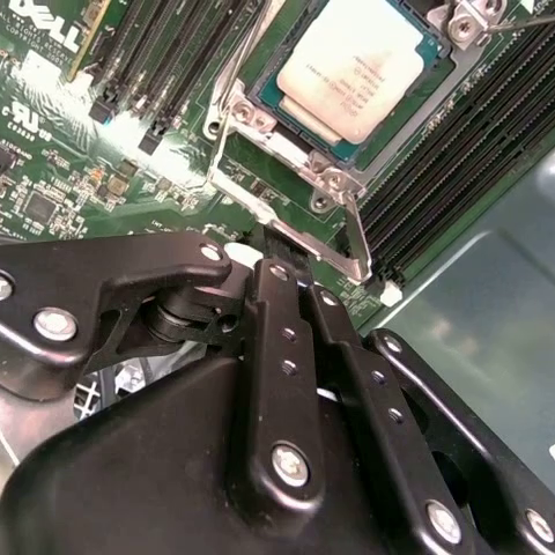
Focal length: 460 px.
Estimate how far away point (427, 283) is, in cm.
21.6
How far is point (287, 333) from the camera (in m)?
0.096
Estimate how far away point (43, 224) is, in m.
0.208
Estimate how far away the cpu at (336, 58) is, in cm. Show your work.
True size ≈ 4.4 cm
Endpoints: (303, 31), (395, 107)
Apparent size = √((395 − 303)² + (107 − 31)²) = 119 px
Depth = focal length × true size ÷ apparent size = 460 × 4.4 ÷ 119 = 17.0 cm
